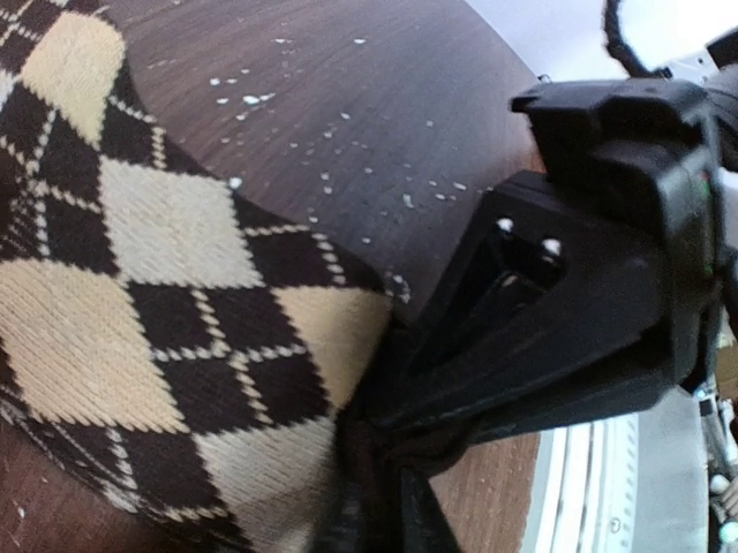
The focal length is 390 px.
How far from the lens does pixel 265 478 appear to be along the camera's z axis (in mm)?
77

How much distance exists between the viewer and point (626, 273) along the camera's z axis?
65 millimetres

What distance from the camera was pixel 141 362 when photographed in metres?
0.07

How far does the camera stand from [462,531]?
11.5cm

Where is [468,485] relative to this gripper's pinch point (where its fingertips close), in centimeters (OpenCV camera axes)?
(3.1, 1.9, 3.1)

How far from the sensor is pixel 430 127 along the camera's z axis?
0.654 feet

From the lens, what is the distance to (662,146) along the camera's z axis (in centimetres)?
6.2

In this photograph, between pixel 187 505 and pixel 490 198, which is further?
pixel 490 198

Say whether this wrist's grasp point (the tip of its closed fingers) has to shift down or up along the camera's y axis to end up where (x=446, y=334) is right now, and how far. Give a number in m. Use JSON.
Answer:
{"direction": "up", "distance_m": 0.039}

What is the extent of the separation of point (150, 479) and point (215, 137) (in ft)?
0.33

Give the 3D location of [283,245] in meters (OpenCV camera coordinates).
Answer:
(-0.026, -0.011, 0.102)

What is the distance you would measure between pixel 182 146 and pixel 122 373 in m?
0.07

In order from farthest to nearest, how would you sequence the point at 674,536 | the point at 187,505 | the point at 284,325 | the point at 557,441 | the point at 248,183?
1. the point at 674,536
2. the point at 557,441
3. the point at 248,183
4. the point at 284,325
5. the point at 187,505

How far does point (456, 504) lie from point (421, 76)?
23.2 cm

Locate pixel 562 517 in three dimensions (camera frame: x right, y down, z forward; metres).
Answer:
(0.089, 0.112, 0.151)

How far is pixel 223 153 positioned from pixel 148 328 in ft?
0.21

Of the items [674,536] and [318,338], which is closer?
[318,338]

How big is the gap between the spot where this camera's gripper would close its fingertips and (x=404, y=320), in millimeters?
56

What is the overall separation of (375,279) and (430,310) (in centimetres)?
2.0

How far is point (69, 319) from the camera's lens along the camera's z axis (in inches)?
2.42

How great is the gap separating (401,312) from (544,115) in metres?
0.08

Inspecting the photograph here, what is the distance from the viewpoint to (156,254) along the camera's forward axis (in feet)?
0.26

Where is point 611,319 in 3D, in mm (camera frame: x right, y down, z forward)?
(48, 7, 70)

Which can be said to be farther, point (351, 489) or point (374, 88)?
point (374, 88)

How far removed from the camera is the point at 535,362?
0.08 m

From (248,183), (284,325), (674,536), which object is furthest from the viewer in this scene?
(674,536)

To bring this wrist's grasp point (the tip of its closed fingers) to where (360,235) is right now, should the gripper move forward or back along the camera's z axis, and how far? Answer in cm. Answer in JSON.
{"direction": "forward", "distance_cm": 4.2}
